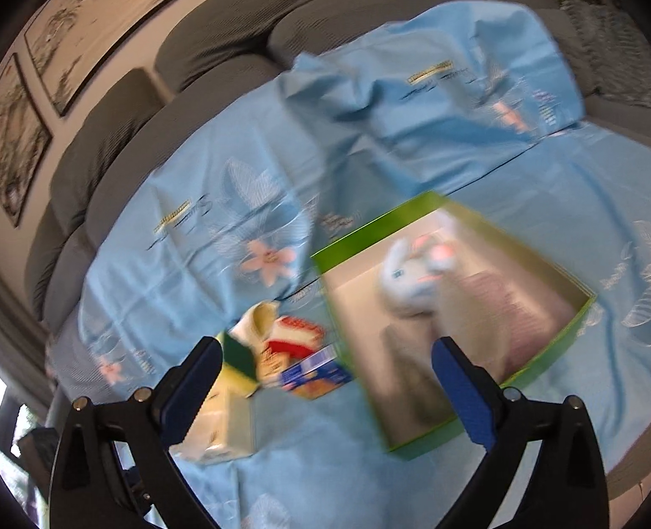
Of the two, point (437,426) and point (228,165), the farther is point (228,165).
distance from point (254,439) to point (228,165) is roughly 40.8 centimeters
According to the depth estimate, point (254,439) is 27.5 centimeters from the camera.
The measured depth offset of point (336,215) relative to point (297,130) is 6.2 centimeters.
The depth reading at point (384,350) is 27.7 centimeters.
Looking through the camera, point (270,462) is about 23.9 centimeters away.
